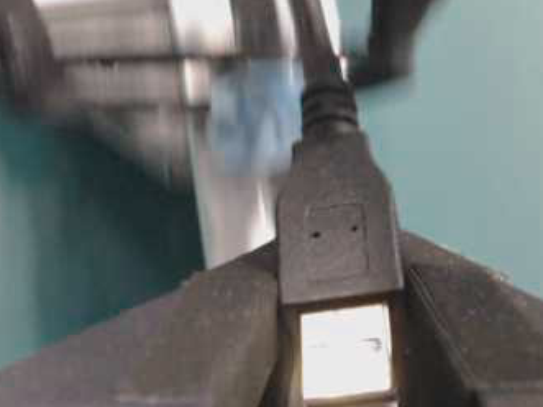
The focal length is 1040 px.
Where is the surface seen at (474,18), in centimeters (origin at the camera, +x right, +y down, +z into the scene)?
(4.3, -3.9, 22.1)

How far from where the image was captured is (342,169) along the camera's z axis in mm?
126

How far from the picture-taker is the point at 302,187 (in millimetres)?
126

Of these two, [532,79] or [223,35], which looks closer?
[223,35]

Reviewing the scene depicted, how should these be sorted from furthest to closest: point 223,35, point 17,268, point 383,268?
point 17,268
point 223,35
point 383,268

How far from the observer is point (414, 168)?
0.210 m

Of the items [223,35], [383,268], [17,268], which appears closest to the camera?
[383,268]

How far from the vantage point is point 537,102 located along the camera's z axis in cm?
21.5

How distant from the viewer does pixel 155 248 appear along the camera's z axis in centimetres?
20.3

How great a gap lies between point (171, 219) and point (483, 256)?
6.2cm

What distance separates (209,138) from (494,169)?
0.213 ft

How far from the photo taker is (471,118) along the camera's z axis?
0.214 metres

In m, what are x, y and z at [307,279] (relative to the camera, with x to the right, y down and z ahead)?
(0.004, 0.009, 0.118)

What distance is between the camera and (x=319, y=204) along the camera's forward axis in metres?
0.124

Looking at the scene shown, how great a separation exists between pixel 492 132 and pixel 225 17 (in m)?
0.065

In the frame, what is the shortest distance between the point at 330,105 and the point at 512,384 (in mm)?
60

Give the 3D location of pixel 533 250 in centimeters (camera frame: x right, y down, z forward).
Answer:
(5.2, 0.9, 20.5)

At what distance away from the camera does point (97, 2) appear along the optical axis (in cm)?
18.5

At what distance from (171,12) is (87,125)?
0.039 m

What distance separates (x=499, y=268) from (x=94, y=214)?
8.0 centimetres

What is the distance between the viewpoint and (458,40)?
0.220 m

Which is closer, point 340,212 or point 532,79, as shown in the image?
point 340,212

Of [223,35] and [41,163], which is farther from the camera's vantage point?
[41,163]
